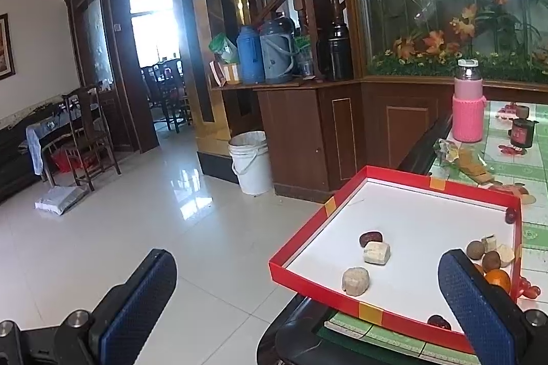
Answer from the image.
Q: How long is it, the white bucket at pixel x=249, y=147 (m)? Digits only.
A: 0.44
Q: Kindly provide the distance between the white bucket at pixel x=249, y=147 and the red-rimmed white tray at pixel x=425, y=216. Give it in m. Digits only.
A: 1.70
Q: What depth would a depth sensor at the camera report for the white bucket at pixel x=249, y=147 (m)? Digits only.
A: 2.02
